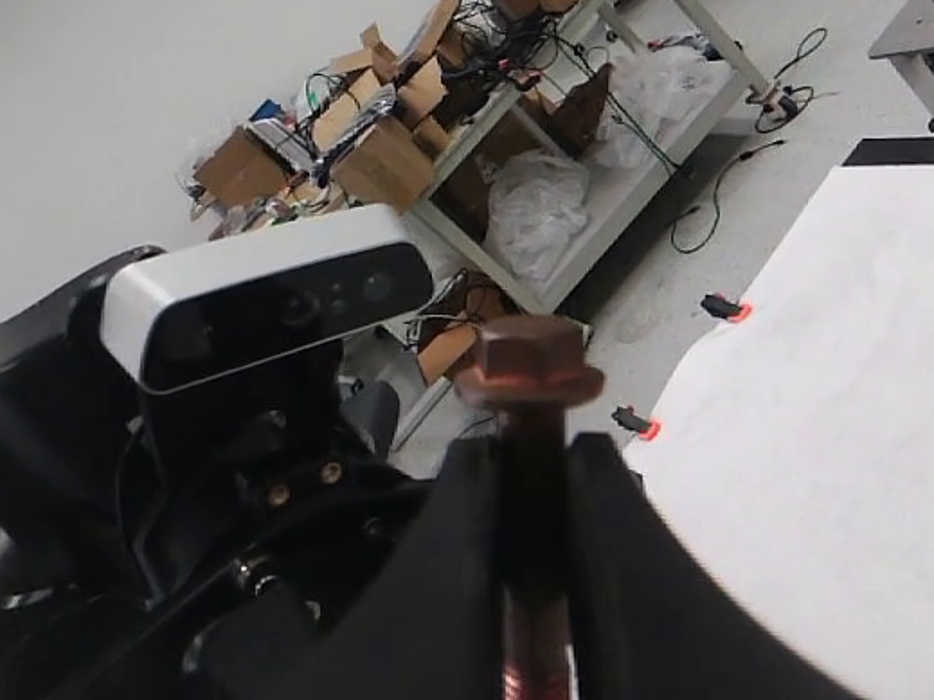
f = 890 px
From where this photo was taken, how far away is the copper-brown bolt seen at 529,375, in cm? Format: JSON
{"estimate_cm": 10.6}
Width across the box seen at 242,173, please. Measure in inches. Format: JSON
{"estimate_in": 10.1}
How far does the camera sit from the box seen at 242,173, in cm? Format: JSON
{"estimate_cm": 319.7}
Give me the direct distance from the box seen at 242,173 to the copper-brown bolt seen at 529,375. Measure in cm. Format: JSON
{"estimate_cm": 325.8}
